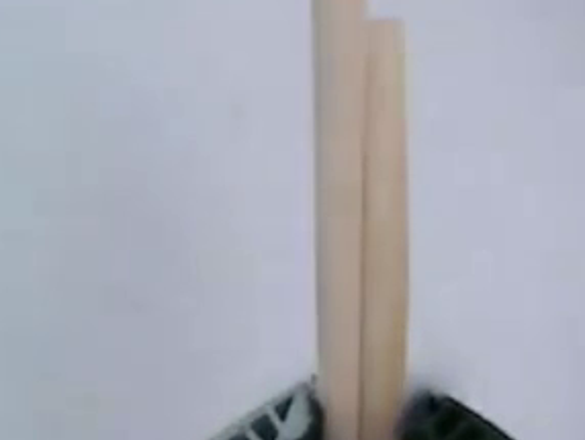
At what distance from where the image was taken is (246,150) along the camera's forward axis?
340 millimetres

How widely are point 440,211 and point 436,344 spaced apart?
4.4cm

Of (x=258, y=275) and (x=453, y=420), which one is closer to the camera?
(x=453, y=420)

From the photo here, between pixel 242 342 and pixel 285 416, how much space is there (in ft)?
0.680

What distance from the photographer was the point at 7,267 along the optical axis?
38.1 centimetres

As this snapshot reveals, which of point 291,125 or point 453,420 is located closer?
point 453,420

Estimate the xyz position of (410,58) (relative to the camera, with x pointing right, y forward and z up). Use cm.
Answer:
(4.0, 31.6, 5.5)

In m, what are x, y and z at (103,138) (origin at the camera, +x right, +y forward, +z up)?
(-0.072, 0.368, 0.031)

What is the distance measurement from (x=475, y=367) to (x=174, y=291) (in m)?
0.117

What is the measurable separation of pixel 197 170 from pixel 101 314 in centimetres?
6.6

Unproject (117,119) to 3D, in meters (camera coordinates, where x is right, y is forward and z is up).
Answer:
(-0.067, 0.366, 0.038)

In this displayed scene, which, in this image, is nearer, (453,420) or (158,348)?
(453,420)

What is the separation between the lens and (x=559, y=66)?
29.2 centimetres

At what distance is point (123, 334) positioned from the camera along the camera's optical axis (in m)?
0.352

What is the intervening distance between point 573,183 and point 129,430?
0.600 feet

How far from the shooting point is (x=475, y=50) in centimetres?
30.6

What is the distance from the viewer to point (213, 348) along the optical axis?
33.5 centimetres

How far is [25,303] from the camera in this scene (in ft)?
1.228

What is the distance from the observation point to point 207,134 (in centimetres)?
34.8

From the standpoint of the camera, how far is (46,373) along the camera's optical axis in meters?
0.365

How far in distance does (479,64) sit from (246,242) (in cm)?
10.3
